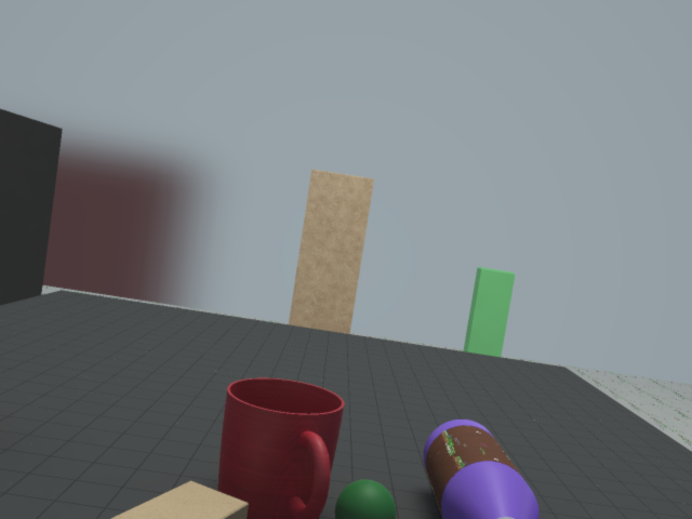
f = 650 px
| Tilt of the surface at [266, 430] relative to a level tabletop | 89 degrees |
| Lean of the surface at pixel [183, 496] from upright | 90 degrees |
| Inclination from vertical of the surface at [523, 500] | 42 degrees |
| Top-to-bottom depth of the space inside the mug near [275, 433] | 8 cm |
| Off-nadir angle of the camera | 86 degrees |
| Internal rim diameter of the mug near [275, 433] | 8 cm |
